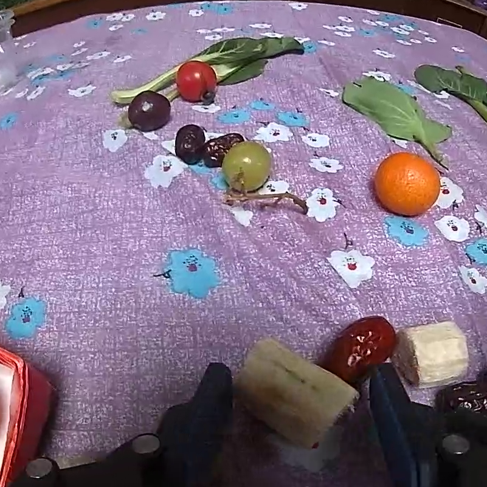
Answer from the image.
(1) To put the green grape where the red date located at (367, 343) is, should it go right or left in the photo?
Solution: Right.
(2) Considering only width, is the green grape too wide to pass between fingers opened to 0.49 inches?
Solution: Yes.
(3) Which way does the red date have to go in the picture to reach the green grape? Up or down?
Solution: Up.
